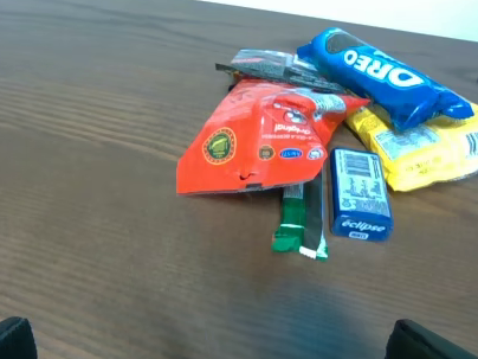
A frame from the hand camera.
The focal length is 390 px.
| the yellow packet lateral side | right |
| the yellow packet distance along gripper axis | 21.5 centimetres |
